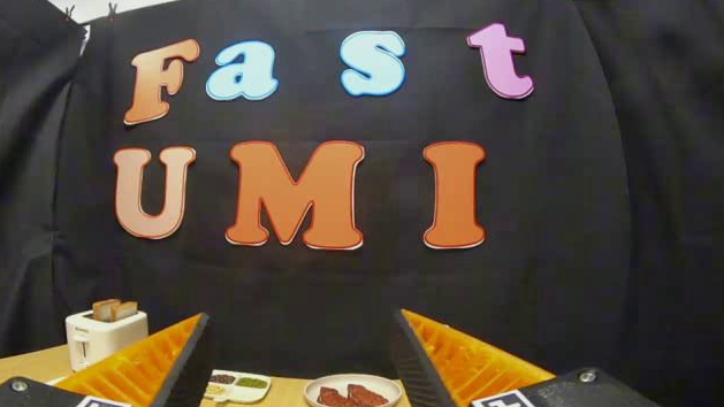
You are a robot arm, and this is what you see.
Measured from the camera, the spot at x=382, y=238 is 0.866 m away.
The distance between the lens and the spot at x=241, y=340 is 0.825 m.
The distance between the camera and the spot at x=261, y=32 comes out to 1.004 m.
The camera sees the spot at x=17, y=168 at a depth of 0.774 m.
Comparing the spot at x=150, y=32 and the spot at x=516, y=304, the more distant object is the spot at x=150, y=32.
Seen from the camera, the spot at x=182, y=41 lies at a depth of 1.007 m.
